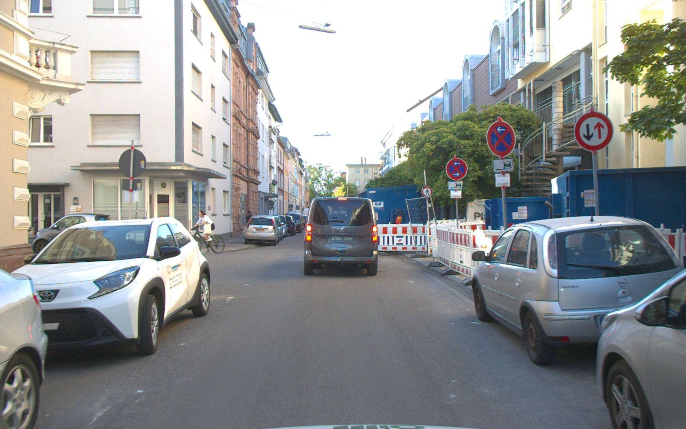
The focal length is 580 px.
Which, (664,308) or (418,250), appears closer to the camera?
(664,308)

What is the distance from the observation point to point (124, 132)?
84.7 ft

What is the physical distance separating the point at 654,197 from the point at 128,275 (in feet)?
28.6

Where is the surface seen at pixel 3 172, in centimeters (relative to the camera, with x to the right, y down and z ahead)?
(-661, -70, 1103)

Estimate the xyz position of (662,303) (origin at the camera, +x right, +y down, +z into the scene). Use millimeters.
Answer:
(1737, 486, 3187)

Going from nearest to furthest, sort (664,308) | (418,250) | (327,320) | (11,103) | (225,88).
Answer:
1. (664,308)
2. (327,320)
3. (11,103)
4. (418,250)
5. (225,88)

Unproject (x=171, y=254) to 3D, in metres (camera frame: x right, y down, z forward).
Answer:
(-2.19, 0.51, 7.15)

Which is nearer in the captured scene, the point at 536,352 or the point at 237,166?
the point at 536,352

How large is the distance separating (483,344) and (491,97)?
3094cm

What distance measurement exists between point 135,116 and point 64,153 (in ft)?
11.3

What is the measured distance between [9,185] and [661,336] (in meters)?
11.6

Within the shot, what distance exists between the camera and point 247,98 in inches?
1790

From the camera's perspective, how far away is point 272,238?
29.5 metres

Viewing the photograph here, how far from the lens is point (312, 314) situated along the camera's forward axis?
8.75 meters

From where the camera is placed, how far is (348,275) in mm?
14642

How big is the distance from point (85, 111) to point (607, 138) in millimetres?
23029

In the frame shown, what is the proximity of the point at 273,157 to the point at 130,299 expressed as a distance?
63181 millimetres

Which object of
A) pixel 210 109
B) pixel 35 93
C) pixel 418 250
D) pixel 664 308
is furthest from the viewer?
pixel 210 109

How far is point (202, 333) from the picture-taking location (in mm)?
7560

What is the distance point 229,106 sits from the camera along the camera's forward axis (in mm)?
37707

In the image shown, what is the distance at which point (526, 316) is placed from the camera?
646 centimetres

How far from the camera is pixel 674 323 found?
3.27 metres

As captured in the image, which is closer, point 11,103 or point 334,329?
point 334,329
